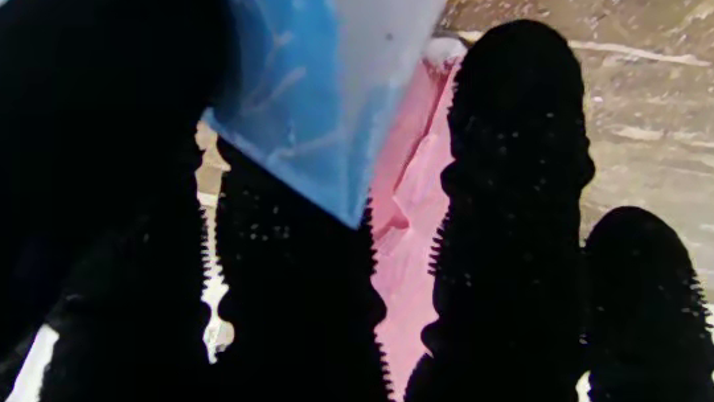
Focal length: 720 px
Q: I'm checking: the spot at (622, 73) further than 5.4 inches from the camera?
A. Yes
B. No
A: A
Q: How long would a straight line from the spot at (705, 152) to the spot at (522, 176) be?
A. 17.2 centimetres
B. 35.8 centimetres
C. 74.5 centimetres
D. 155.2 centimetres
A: A
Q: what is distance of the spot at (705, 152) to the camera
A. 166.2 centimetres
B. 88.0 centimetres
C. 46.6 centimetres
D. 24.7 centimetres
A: D
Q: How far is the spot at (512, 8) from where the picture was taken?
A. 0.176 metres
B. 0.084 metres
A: A
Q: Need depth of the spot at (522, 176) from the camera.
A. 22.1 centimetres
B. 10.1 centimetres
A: B
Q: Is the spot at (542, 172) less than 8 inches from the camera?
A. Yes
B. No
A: A
